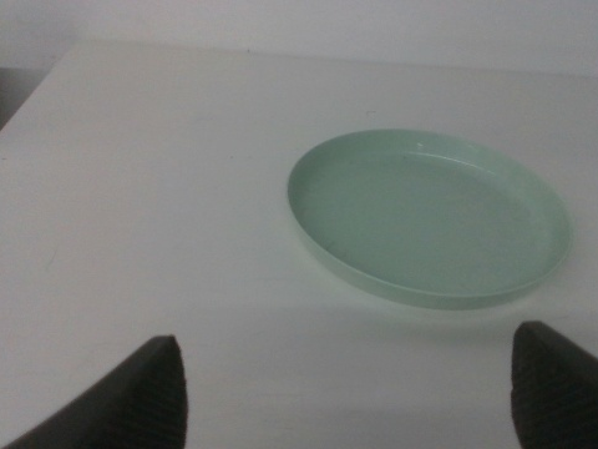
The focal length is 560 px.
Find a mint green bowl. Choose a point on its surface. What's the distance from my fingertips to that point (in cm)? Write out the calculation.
Where the fingertips would meet: at (360, 363), depth ~ 11.9 cm
Mint green bowl: at (434, 223), depth ~ 37.5 cm
Ahead = object depth - fingertip depth = 37.5 - 11.9 = 25.6 cm
Right of the fingertips ~ 5.7 cm
Down from the fingertips ~ -3.1 cm
Total distance = sqrt(ahead**2 + right**2 + down**2) = sqrt(25.6**2 + 5.7**2 + (-3.1)**2) = 26.4 cm
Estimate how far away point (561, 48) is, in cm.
60.3
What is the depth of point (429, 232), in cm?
36.7
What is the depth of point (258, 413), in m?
0.25
